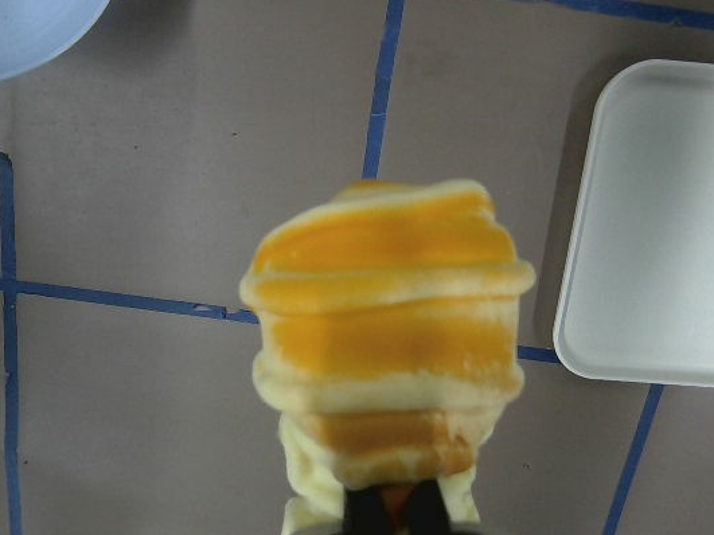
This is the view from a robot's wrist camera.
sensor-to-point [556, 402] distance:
474 millimeters
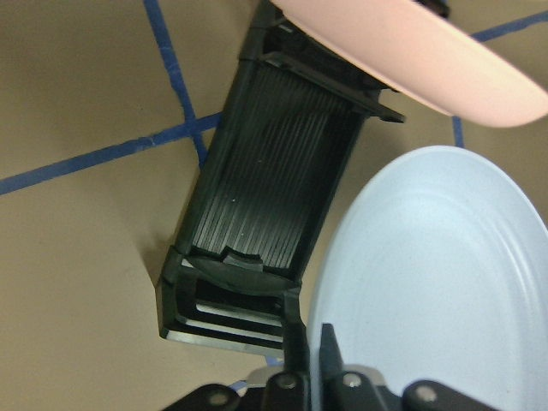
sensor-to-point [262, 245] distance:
322 millimeters
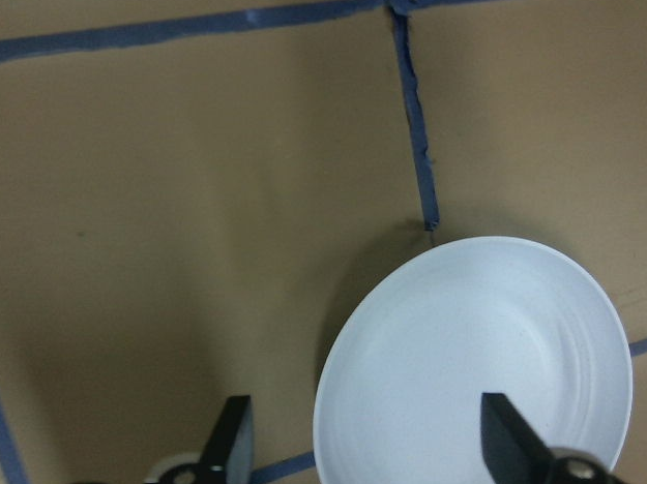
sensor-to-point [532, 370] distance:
307 millimeters
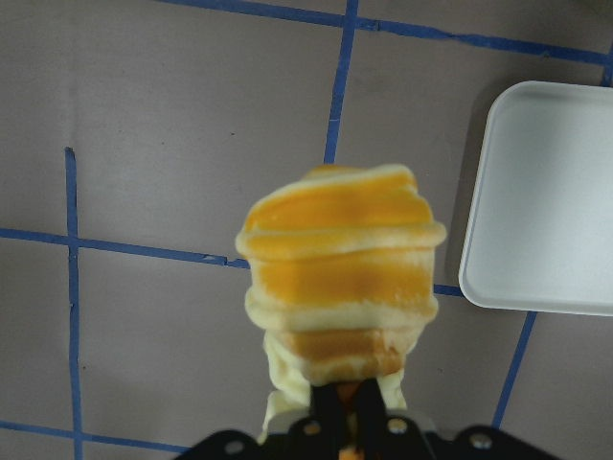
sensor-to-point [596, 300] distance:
460 millimeters
